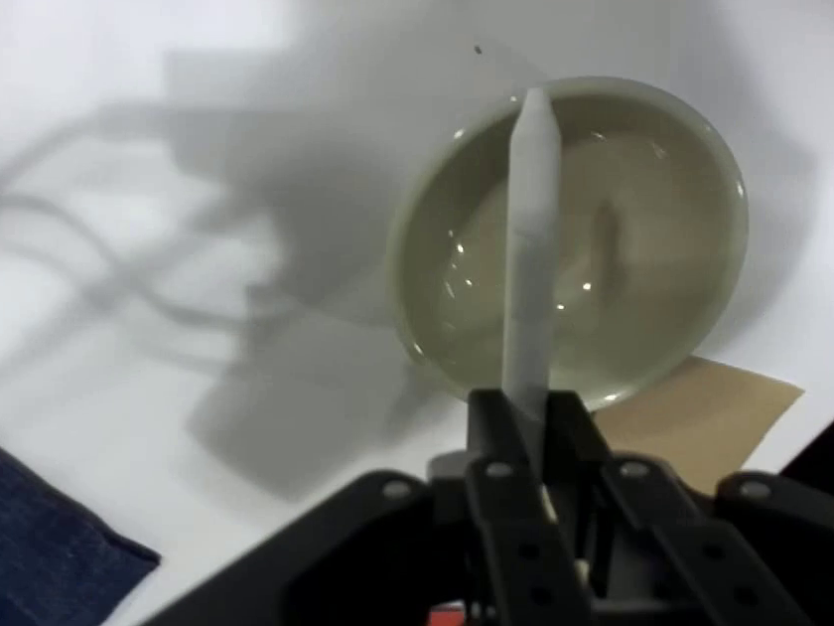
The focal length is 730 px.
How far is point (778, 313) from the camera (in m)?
0.353
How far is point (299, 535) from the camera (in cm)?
10.8
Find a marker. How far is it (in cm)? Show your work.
Pixel: (532, 259)
Endpoints: (505, 275), (556, 276)
Size in the image = sqrt((556 - 505)**2 + (276 - 275)**2) = 51 px
Real size ~ 1.1 cm
Depth = focal length * real size / size in the image = 730 * 1.1 / 51 = 15.7 cm
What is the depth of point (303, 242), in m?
0.315
